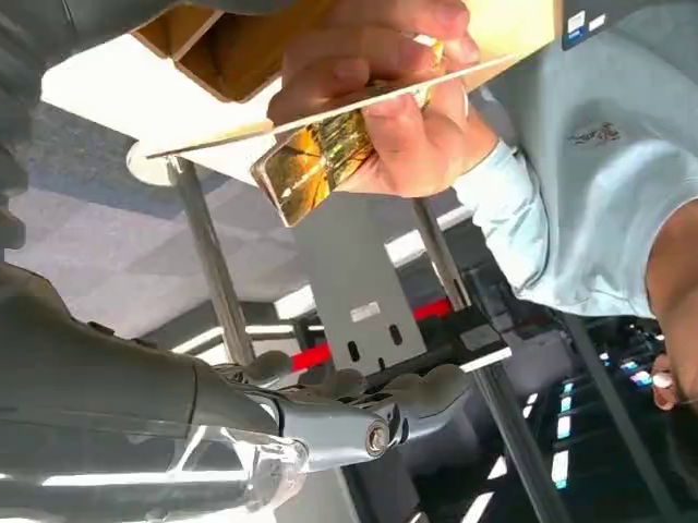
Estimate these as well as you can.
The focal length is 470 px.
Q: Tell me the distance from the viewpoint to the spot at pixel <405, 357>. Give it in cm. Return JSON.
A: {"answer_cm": 101.1}
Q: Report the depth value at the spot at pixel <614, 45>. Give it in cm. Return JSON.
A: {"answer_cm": 60.8}
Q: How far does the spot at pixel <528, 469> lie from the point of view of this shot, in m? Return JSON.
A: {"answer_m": 3.100}
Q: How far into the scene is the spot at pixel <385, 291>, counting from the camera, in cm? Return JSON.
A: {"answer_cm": 107.8}
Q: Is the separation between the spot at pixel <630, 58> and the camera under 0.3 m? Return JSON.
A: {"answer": false}
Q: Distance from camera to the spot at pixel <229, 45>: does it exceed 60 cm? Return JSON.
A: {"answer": false}
